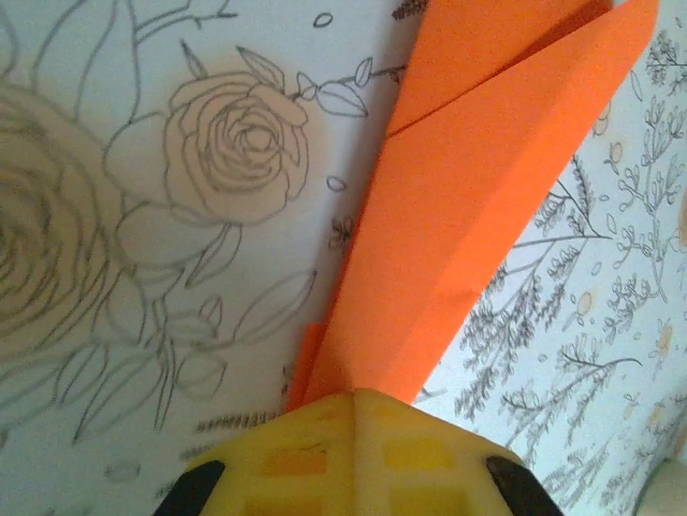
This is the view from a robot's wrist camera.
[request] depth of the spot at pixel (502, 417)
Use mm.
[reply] The camera is 140mm from the spot at pixel (502, 417).
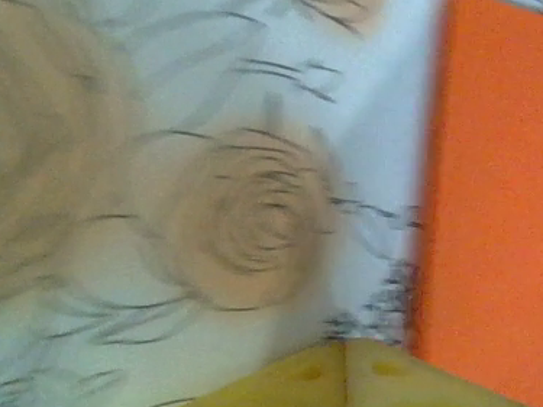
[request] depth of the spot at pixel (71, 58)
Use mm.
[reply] The camera is 66mm from the spot at pixel (71, 58).
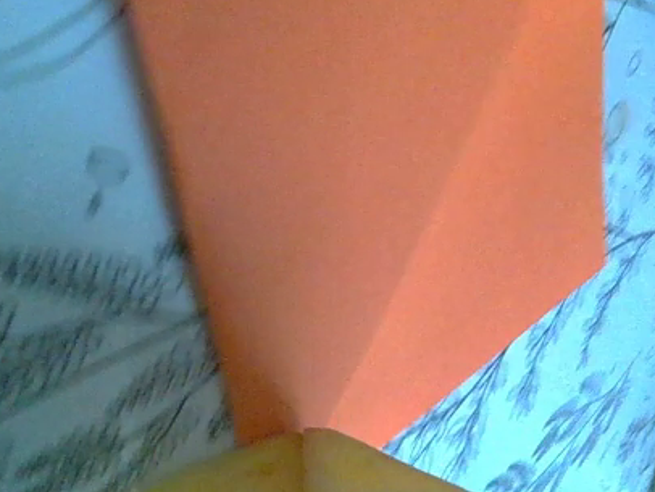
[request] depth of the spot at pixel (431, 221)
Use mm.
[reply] The camera is 102mm from the spot at pixel (431, 221).
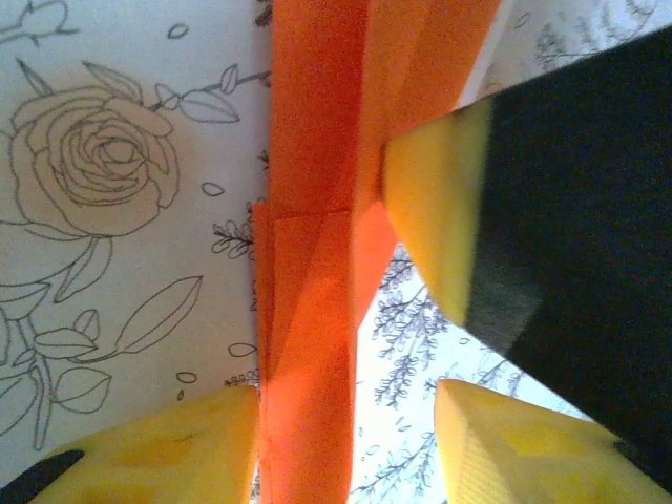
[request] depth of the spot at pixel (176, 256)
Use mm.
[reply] The camera is 83mm from the spot at pixel (176, 256).
